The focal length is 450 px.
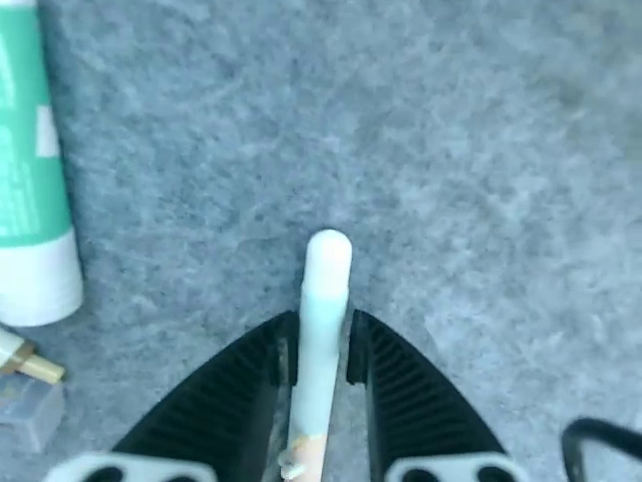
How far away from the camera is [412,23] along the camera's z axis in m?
0.093

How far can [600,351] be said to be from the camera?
12.9 cm

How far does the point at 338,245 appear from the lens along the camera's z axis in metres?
0.112

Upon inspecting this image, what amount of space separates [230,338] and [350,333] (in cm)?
3.7

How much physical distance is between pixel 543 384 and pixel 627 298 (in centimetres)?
3.4

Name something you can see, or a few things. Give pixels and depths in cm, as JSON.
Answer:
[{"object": "white pen", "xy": [327, 282], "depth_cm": 11.4}, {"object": "green-and-white tube", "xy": [31, 181], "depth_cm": 9.5}]

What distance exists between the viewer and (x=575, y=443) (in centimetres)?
14.2

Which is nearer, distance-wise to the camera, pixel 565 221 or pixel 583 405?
pixel 565 221

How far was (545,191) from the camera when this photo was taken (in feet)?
0.357

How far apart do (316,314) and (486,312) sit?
0.155ft

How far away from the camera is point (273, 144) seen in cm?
10.5

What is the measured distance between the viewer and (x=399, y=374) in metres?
0.101

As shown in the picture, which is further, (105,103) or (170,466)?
(105,103)

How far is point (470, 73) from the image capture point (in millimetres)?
97

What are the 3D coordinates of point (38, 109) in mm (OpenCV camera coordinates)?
(-60, -27, 92)

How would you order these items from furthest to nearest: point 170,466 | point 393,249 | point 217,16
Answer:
point 393,249 → point 217,16 → point 170,466

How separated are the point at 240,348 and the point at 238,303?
0.066ft

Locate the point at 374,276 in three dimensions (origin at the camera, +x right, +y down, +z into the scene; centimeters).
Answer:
(1.1, 0.9, 12.0)
